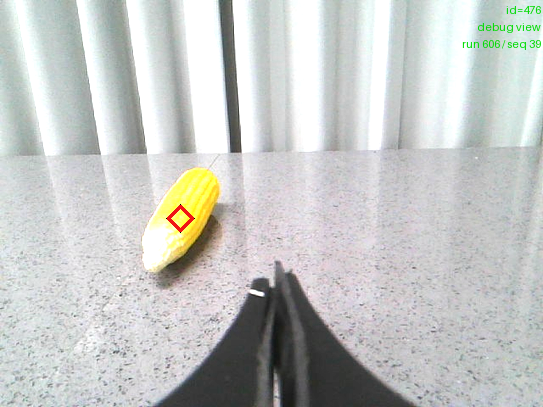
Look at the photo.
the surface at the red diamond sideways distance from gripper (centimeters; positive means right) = -8.1
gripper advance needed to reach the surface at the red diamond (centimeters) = 23.2
